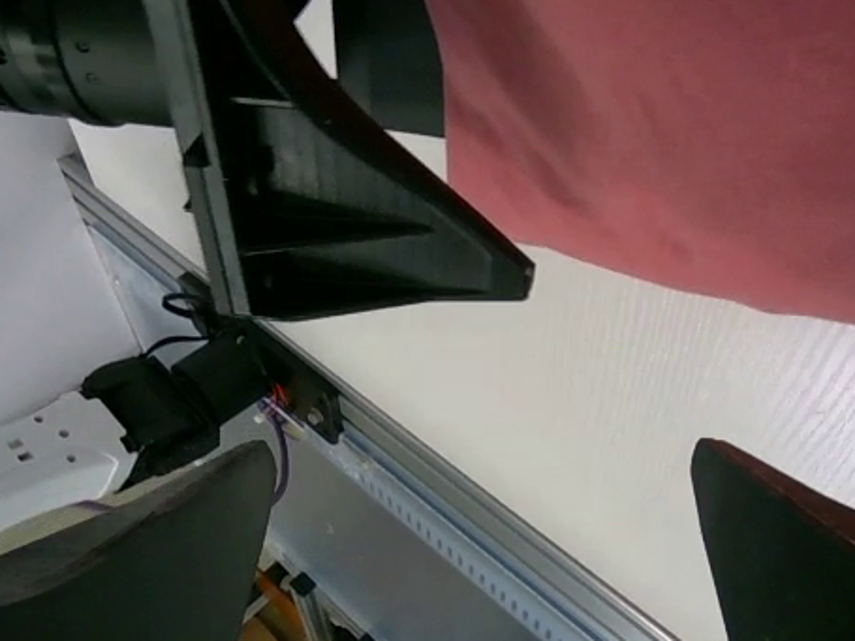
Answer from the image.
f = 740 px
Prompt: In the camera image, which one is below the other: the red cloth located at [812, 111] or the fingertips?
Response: The fingertips

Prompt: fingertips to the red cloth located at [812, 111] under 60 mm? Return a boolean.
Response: False

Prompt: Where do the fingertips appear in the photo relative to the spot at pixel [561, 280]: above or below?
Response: Below

